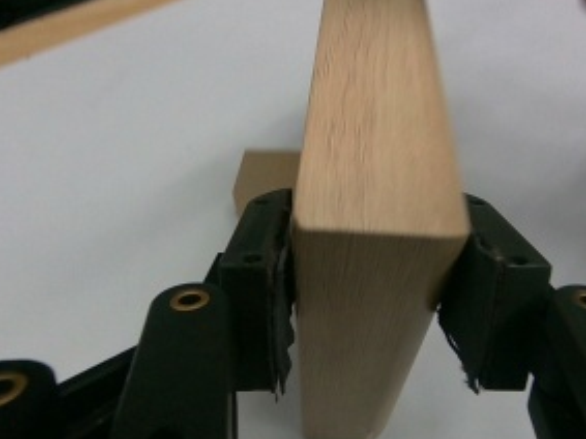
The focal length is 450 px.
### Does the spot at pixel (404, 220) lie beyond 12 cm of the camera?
no

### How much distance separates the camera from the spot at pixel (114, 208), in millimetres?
237 mm

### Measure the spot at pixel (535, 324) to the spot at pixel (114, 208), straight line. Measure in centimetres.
21.4 cm

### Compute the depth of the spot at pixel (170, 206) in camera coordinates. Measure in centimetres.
23.6 cm

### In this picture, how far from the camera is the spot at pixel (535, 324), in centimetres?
6.6 cm

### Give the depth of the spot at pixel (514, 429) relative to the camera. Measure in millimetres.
159 mm

